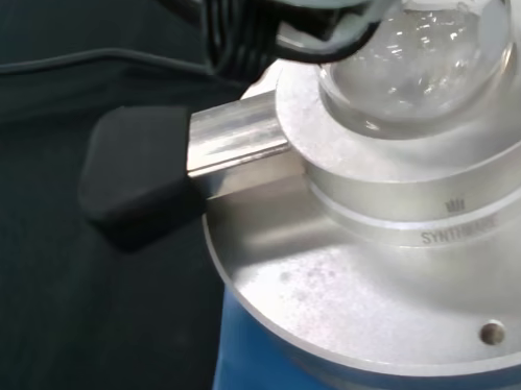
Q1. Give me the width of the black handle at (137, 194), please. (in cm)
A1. 2.9 cm

